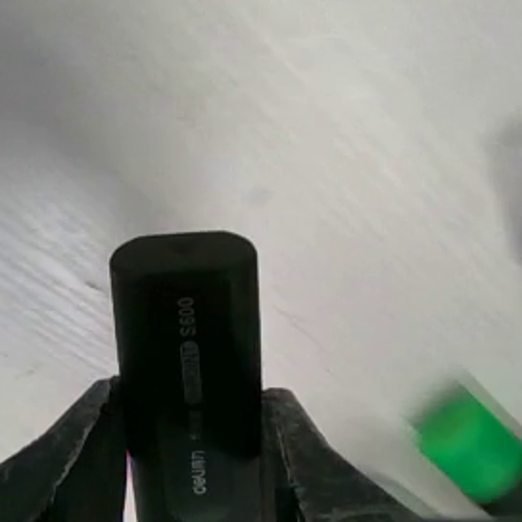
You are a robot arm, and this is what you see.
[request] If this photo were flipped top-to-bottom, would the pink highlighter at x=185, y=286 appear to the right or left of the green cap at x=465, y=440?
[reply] left
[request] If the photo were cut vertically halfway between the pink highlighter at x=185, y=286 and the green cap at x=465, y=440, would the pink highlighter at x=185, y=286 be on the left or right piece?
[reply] left
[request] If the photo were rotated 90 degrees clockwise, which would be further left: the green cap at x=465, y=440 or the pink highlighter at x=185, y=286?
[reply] the green cap
